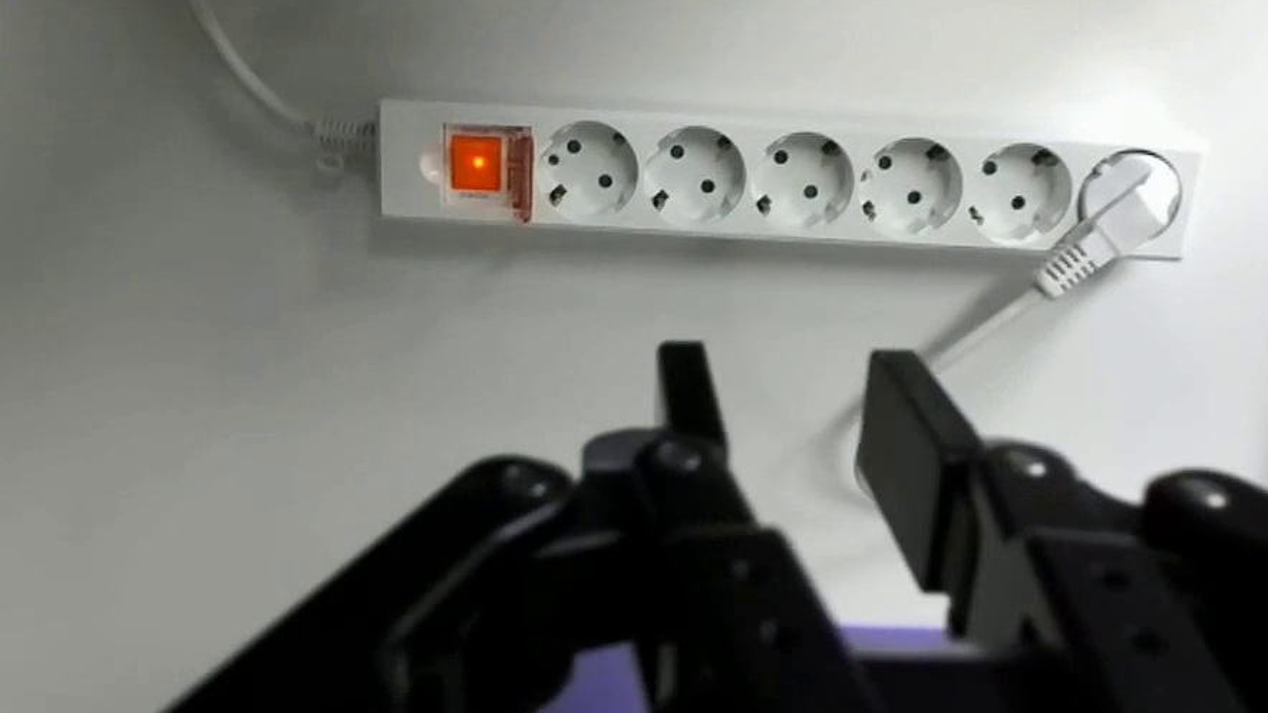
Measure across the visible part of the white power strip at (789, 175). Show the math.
True size ≈ 4.8 cm
Endpoints: (786, 239), (792, 120)
Apparent size = sqrt((792 - 786)^2 + (239 - 120)^2) = 119 px
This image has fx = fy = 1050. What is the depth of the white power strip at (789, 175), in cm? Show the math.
Depth = focal length * true size / apparent size = 1050 * 4.8 / 119 = 42.4 cm
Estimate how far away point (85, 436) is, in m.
0.501
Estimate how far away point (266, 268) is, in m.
0.475
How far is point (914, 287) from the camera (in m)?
0.468
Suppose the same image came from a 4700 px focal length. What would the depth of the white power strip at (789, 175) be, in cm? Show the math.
Depth = focal length * true size / apparent size = 4700 * 4.8 / 119 = 189.6 cm
